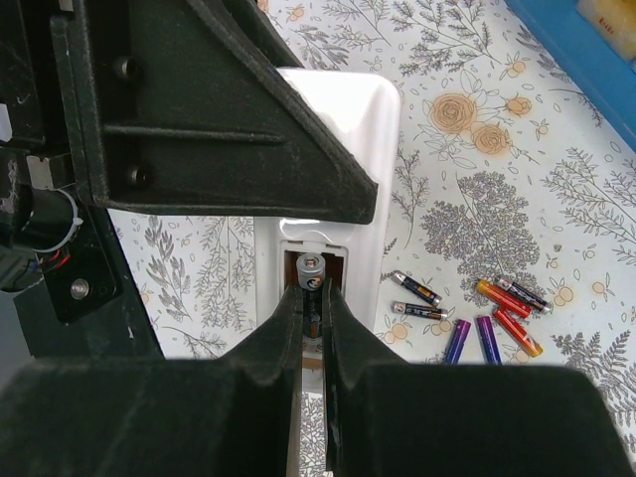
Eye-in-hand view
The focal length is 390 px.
Q: Could you estimate how far the battery at pixel (311,266) is from the camera?
A. 3.2 in
B. 1.8 in
C. 5.4 in
A: C
Q: If I'm looking through this camera, how far away is pixel (512,127)?
A. 6.5 in
B. 13.2 in
A: B
Q: Estimate how far from the lens pixel (346,106) is.
A. 7.1 in
B. 4.6 in
A: B
Q: camera distance: pixel (554,288) less than pixel (430,443)?
A. Yes
B. No
A: B
